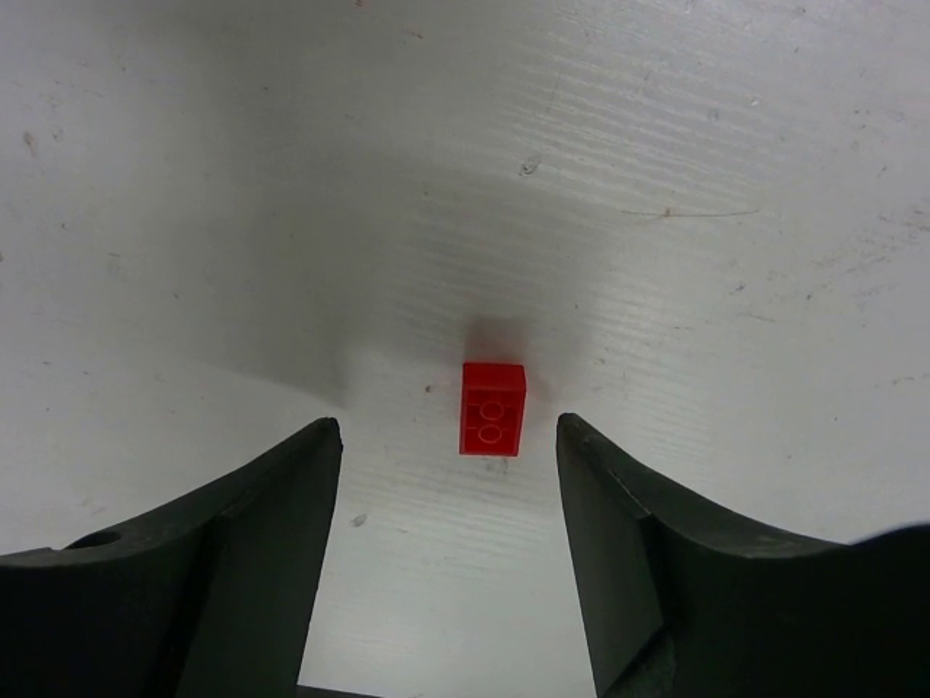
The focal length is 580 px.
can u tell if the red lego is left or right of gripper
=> Right.
